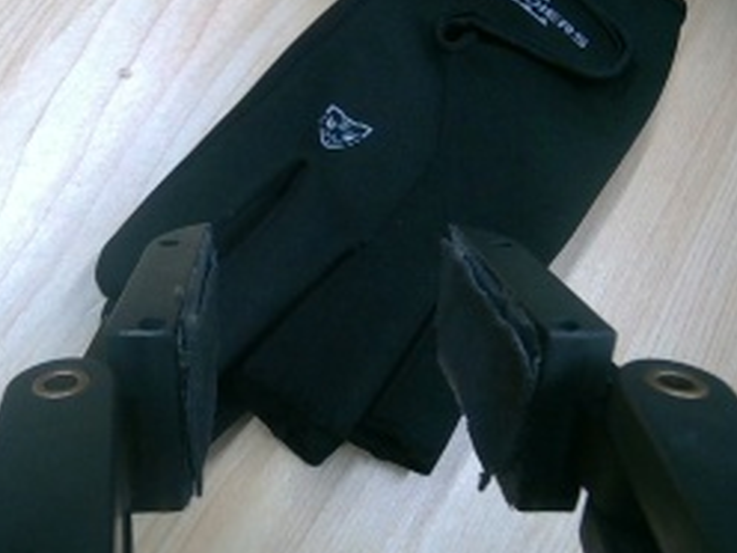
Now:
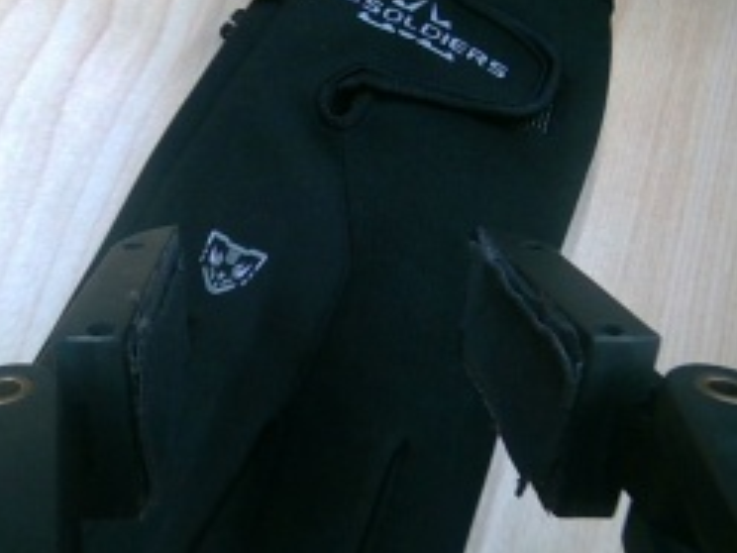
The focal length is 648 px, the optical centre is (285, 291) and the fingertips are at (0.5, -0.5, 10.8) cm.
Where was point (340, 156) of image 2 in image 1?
[443, 70]
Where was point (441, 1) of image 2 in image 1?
out of view
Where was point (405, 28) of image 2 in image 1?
out of view
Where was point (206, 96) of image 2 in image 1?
[345, 9]
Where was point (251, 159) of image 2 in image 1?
[372, 58]
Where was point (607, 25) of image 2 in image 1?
[677, 32]
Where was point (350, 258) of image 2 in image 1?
[434, 153]
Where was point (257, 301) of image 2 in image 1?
[357, 161]
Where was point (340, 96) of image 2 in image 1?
[451, 29]
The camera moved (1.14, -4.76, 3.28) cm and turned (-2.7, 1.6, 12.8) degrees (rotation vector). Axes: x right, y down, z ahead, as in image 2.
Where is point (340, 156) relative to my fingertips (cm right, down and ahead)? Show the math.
Same point in image 1: (443, 70)
Lens distortion: small
With the camera's turn undone = (443, 70) rotated by (2.7, -1.6, -12.8) degrees = (370, 9)
Shift in y = 9 - 156 = -147 px
Pixels from centre = 9 - 291 = -282 px
Depth = (focal length * move down - pixels from centre * move ahead) / shift = (648 * (-4.76) - (-282) * 3.28) / (-147) = (-3084.48 - (-924.96)) / (-147) = -2159.52 / (-147) = 14.7 cm
Right of the camera = (x - centre x) * depth / focal length = (340 - 285) * 14.7 / 648 = 1.2 cm
Down from the camera = (y - centre y) * depth / focal length = (156 - 291) * 14.7 / 648 = -3.1 cm
From the fingertips = (right, down, depth) - fingertips = (1.2, -3.1, 14.7) - (0.5, -0.5, 10.8) = (0.7, -2.6, 3.9) cm
Would closing now pinch that exact spot? no
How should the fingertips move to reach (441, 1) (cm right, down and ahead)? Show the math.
Same point in image 1: out of view, so can't triangulate
Depth by eye: about 16.5 cm
Right of the camera = (x - centre x) * depth / focal length = (441 - 285) * 16.5 / 648 = 4.0 cm
Down from the camera = (y - centre y) * depth / focal length = (1 - 291) * 16.5 / 648 = -7.4 cm
From the fingertips = (right, down, depth) - fingertips = (4.0, -7.4, 16.5) - (0.5, -0.5, 10.8) = (3.5, -6.9, 5.7) cm
Would closing now pinch that exact spot? no
